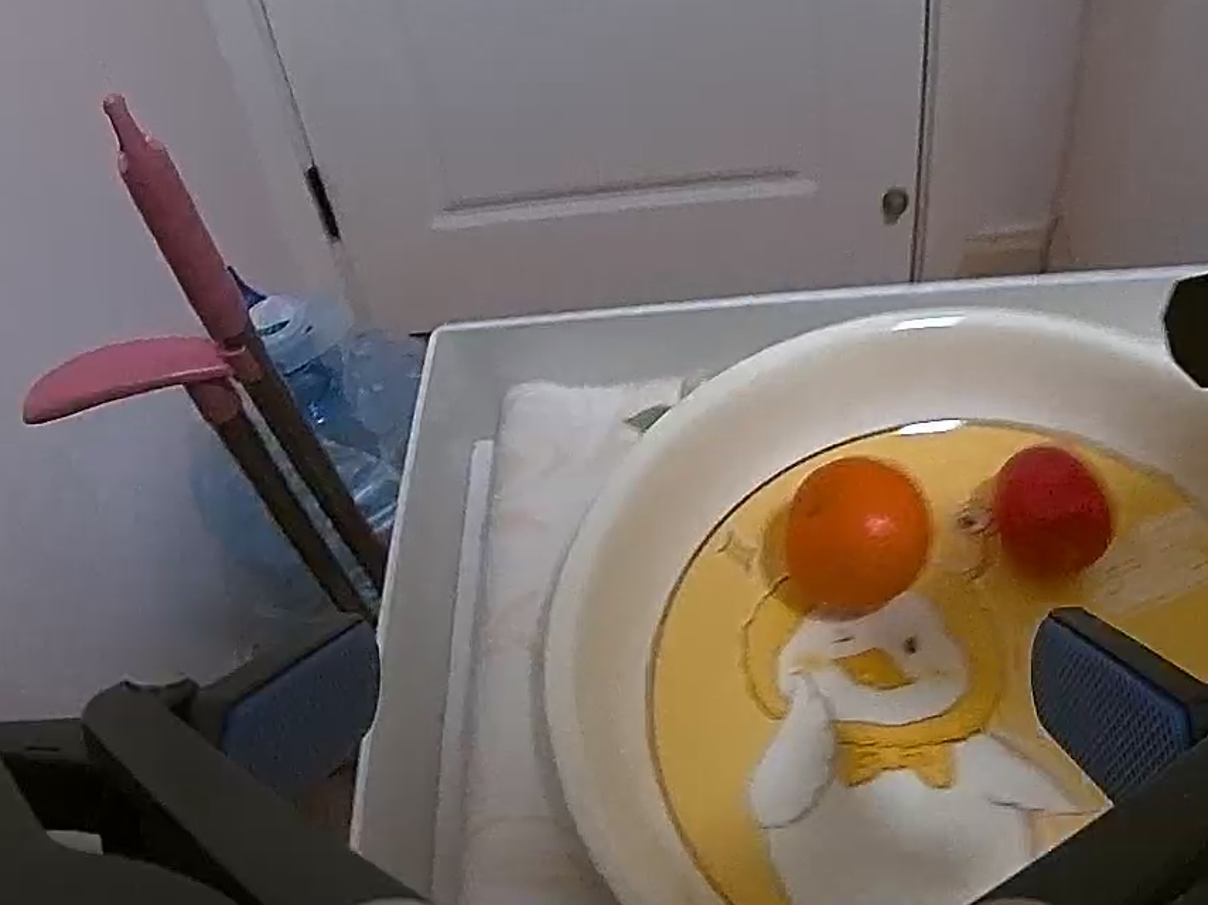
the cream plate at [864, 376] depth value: 283 millimeters
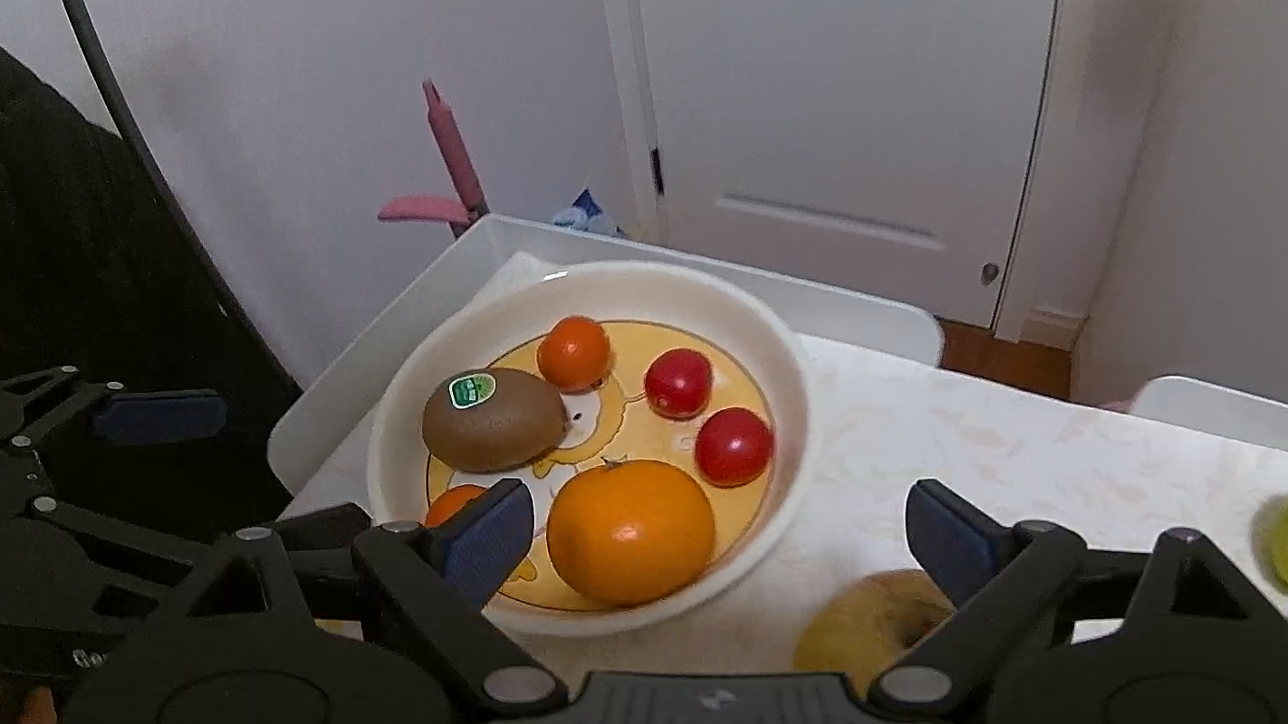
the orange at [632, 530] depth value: 217 millimeters
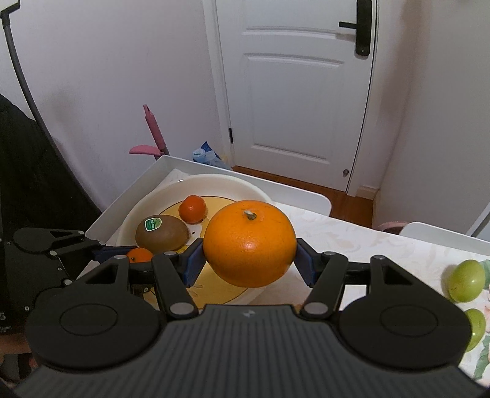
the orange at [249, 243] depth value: 112 millimeters
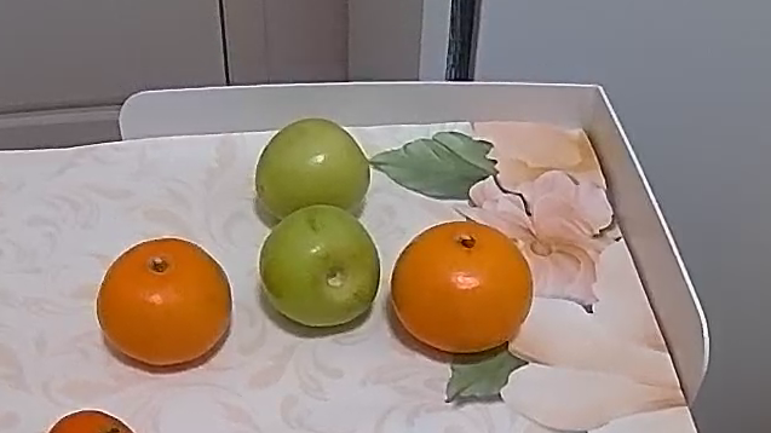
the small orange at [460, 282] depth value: 372 millimeters
